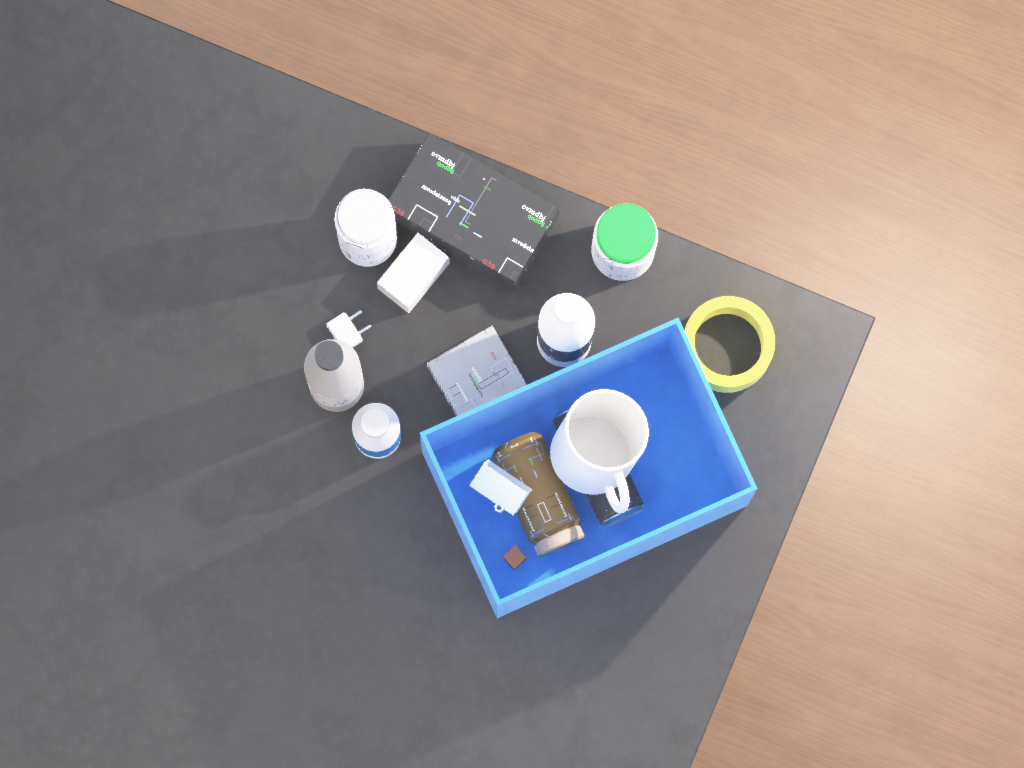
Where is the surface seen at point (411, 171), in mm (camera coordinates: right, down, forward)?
(-110, -232, 4410)

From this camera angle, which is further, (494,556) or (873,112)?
(873,112)

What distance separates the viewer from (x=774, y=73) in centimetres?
527.5

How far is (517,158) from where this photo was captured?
17.249ft

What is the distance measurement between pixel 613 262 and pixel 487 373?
0.189 m

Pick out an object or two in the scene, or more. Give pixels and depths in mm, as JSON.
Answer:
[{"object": "block", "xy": [514, 557], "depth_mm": 4392}, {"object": "jar", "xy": [366, 227], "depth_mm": 4317}]

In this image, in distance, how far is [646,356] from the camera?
444.2 centimetres

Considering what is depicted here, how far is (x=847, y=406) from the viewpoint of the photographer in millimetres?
5216

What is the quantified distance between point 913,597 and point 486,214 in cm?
105.5

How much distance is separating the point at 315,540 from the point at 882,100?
123.0 cm

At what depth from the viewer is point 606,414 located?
436.1 centimetres

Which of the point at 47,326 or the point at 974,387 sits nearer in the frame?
the point at 47,326

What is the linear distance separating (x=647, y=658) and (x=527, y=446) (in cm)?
26.8

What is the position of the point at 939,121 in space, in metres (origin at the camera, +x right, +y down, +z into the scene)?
(0.557, -0.342, 5.268)

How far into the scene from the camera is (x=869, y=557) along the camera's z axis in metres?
5.190

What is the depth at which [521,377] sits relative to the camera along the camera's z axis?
4414 millimetres

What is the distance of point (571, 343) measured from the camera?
429.6 cm
